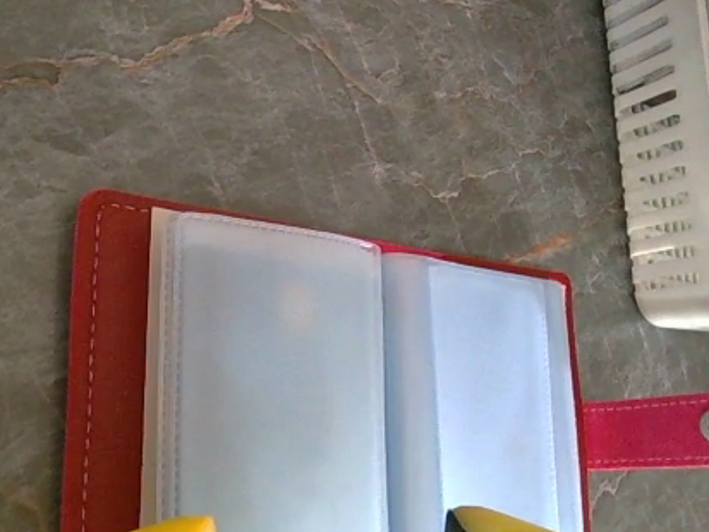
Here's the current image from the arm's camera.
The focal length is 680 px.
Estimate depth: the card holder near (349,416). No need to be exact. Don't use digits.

Six inches.

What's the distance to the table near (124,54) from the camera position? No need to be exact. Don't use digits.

Five inches.

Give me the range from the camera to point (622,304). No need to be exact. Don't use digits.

Ten inches.

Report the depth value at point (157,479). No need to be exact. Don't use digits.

Five inches.

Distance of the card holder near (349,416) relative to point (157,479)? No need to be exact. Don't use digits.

Two inches.

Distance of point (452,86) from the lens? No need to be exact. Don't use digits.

Eight inches.

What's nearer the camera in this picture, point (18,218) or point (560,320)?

Point (18,218).

